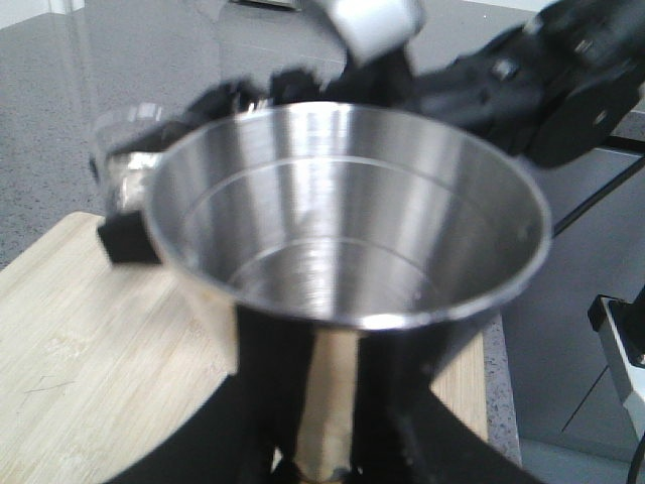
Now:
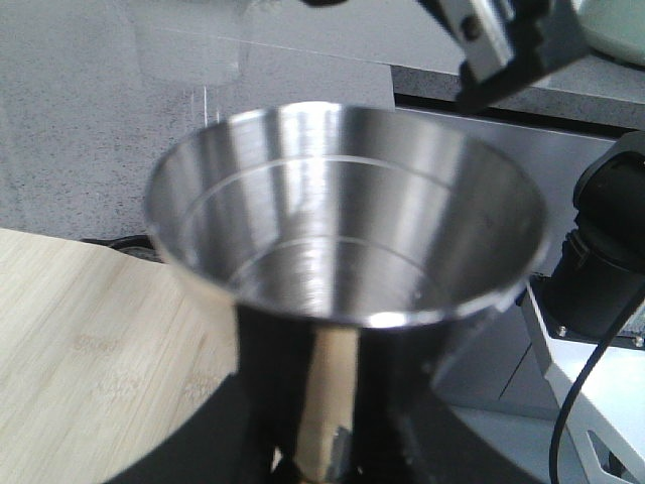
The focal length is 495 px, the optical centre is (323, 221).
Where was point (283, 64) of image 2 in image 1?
hidden
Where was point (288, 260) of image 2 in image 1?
moved
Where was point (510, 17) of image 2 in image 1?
moved
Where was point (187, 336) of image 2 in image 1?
hidden
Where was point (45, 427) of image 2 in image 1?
[169, 397]
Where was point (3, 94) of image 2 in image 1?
[115, 104]
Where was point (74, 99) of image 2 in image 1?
[175, 110]
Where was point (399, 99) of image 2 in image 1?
hidden
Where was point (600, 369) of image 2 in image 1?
out of view
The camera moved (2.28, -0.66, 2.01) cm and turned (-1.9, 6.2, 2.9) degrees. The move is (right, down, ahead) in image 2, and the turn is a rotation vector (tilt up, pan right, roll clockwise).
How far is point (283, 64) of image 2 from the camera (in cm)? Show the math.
Match in image 1: hidden, so can't triangulate
Depth ≈ 66.2 cm
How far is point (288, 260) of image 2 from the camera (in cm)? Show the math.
Match in image 1: it moved, so can't triangulate
Depth ≈ 12.0 cm
